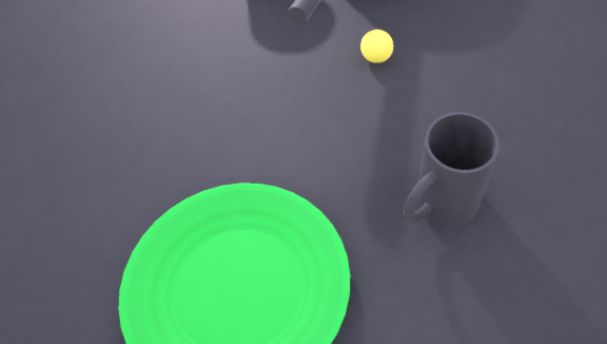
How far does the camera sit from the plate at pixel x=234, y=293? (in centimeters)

The distance from the camera to the plate at pixel x=234, y=293 is 59.2 cm.

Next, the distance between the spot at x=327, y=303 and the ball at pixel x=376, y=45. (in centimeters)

The straight-line distance between the spot at x=327, y=303 and the ball at pixel x=376, y=45 is 31.4 cm.

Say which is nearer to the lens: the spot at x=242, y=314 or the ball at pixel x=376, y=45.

Weighing the spot at x=242, y=314 against the ball at pixel x=376, y=45 for camera distance, the nearer is the spot at x=242, y=314.

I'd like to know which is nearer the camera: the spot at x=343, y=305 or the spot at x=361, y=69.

The nearer to the camera, of the spot at x=343, y=305 and the spot at x=361, y=69, is the spot at x=343, y=305.

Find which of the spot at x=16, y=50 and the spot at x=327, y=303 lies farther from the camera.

Of the spot at x=16, y=50 and the spot at x=327, y=303, the camera is farther from the spot at x=16, y=50.

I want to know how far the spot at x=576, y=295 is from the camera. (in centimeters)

In camera coordinates, the spot at x=576, y=295 has a depth of 56.1 cm.

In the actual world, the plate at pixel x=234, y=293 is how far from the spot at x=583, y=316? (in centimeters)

The distance separating the plate at pixel x=234, y=293 and the spot at x=583, y=316 is roughly 33.8 cm.

